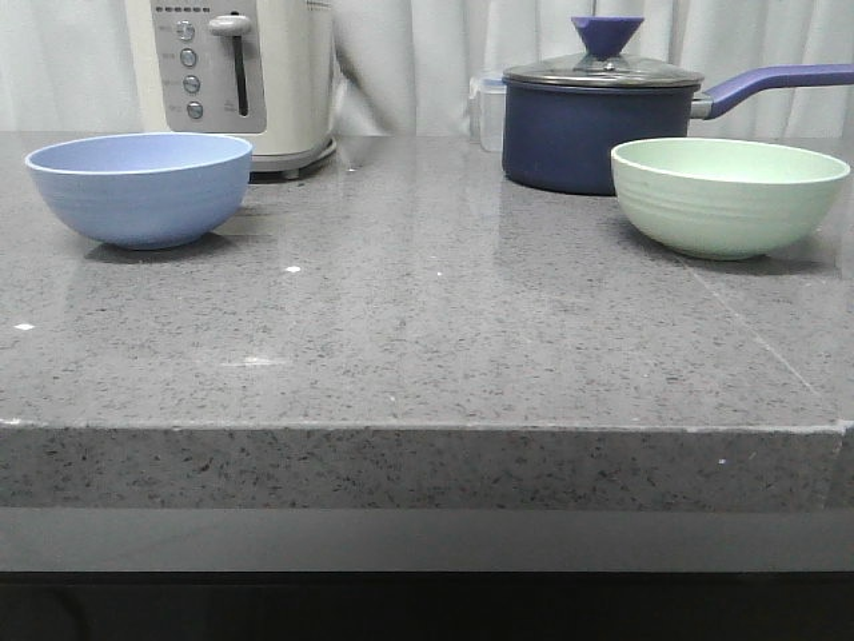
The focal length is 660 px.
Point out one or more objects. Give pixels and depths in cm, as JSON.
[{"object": "cream white toaster", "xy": [255, 72], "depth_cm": 54.2}, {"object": "dark blue saucepan", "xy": [565, 119], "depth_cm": 52.8}, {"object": "white curtain", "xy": [404, 67], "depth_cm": 83.6}, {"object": "glass lid blue knob", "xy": [607, 39], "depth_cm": 55.4}]
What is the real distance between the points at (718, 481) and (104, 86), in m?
0.826
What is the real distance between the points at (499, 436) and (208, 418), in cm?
10.9
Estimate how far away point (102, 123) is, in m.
0.830
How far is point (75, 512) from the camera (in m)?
0.282
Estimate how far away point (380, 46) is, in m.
0.824
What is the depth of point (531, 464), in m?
0.249
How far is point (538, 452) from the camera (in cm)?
24.7
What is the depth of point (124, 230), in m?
0.386
